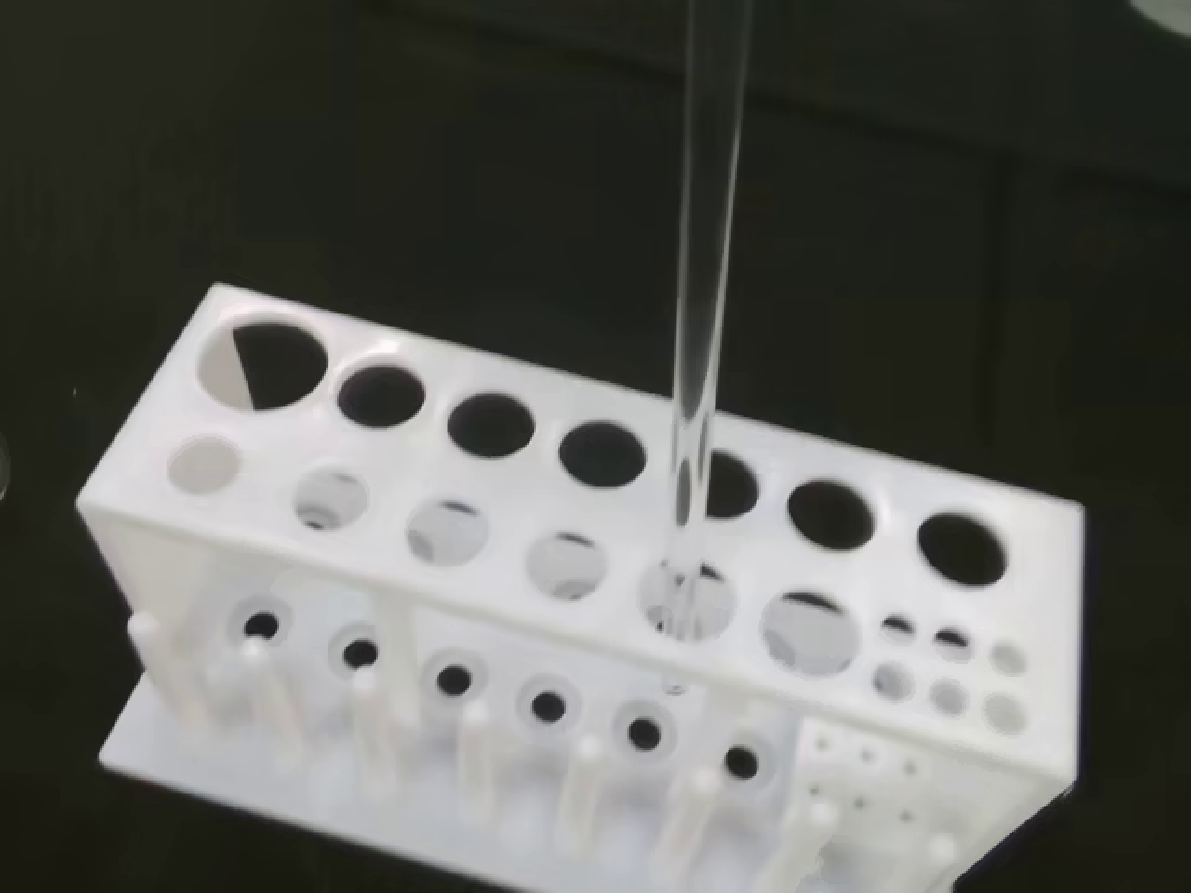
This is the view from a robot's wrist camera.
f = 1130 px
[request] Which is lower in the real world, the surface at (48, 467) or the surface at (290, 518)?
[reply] The surface at (48, 467).
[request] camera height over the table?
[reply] About 31.7 cm.
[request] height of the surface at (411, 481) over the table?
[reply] About 9.0 cm.
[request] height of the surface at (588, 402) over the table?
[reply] About 9.0 cm.
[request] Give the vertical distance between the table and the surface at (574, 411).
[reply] About 9.0 cm.
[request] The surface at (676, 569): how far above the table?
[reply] About 9.7 cm.
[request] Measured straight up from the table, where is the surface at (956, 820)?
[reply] About 4.4 cm.
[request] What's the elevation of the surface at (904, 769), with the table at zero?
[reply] About 2.2 cm.
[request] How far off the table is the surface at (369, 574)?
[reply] About 9.1 cm.
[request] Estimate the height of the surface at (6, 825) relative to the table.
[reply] About 0.0 cm.
